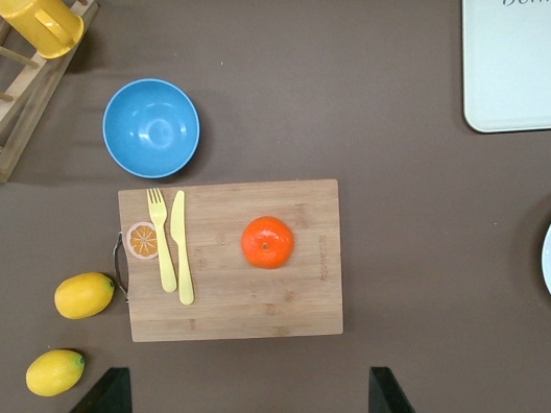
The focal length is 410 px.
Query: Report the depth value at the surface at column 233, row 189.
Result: 59.9 cm
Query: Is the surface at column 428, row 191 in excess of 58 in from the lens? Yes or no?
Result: No
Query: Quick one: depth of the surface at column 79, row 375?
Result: 61.5 cm
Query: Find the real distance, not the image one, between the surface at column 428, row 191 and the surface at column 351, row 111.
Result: 16.7 cm
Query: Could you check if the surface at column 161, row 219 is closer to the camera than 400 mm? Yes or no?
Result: No
